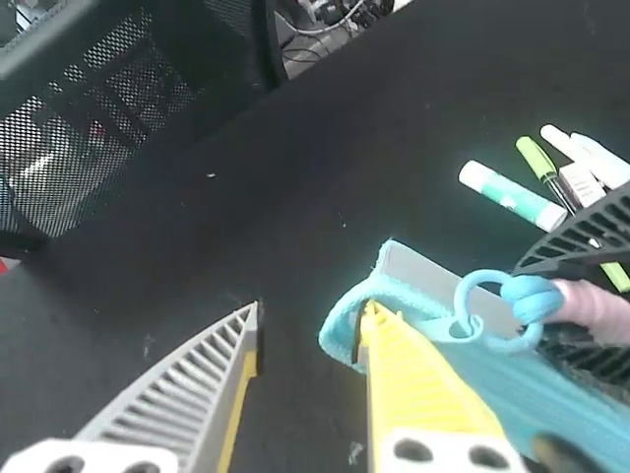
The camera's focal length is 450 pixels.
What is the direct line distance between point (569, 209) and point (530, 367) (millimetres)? 213mm
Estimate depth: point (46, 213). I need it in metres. 0.514m
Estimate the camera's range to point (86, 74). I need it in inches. 16.9in
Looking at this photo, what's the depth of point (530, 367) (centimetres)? 16.3cm
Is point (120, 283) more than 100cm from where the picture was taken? No
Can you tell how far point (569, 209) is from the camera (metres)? 0.331m
